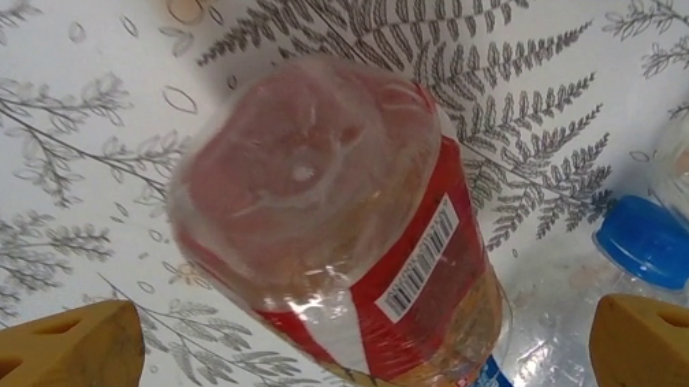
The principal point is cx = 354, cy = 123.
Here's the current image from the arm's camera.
Find the red-labelled bottle in the camera frame (x right, y up, z backward) and report its coordinates in millimetres.
=> (-1, -19, -96)
